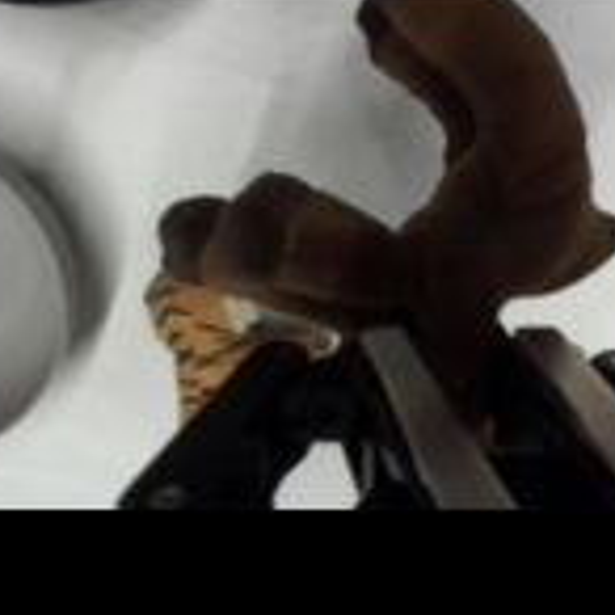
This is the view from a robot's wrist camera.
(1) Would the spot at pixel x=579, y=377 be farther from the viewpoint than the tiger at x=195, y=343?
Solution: no
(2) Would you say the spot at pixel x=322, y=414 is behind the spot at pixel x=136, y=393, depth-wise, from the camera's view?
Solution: no
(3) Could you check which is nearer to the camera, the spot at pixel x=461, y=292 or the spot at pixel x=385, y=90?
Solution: the spot at pixel x=461, y=292
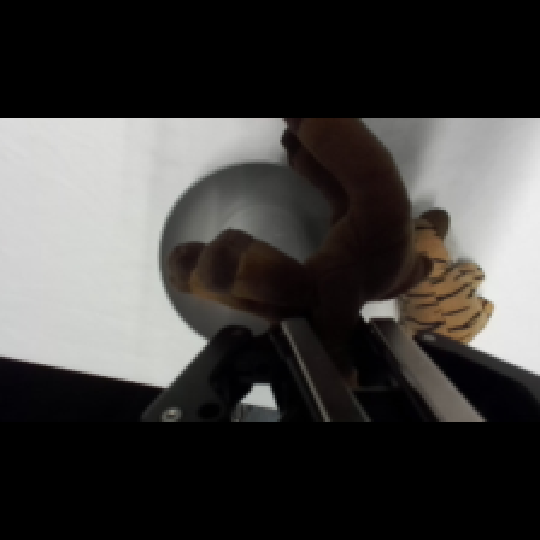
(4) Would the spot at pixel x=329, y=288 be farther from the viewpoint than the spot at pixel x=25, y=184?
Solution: no
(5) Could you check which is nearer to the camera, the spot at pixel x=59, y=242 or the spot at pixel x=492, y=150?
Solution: the spot at pixel x=492, y=150
